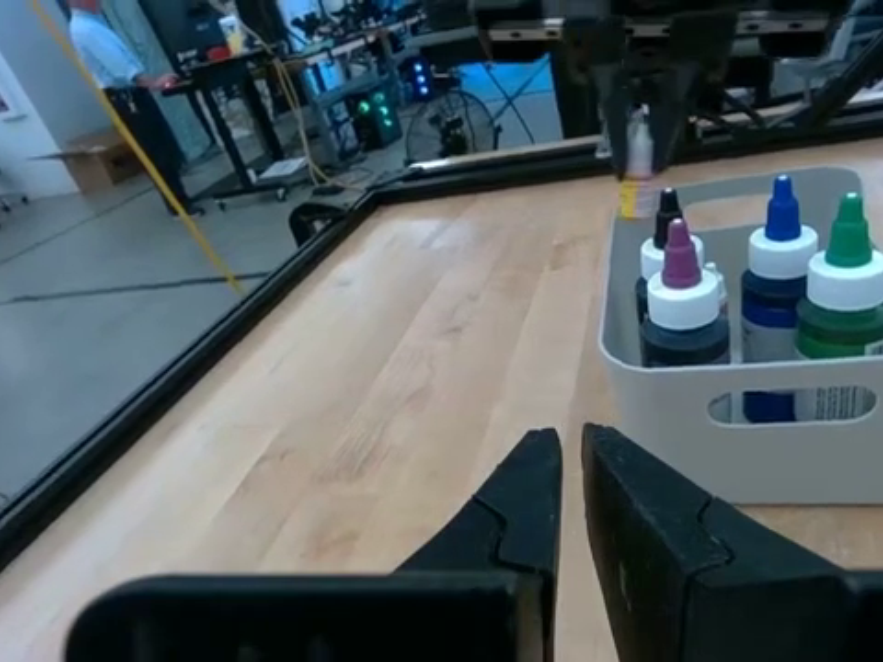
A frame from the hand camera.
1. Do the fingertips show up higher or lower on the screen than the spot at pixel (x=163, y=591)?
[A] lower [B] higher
B
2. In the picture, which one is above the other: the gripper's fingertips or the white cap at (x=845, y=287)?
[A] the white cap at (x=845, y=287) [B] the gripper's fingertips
A
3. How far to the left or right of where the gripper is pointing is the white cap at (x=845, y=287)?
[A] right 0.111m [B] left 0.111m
A
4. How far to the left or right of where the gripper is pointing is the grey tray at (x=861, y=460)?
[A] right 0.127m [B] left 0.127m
A
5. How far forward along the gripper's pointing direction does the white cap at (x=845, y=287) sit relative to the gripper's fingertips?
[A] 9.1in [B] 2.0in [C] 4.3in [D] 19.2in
C
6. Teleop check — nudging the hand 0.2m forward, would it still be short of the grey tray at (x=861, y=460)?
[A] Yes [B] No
B
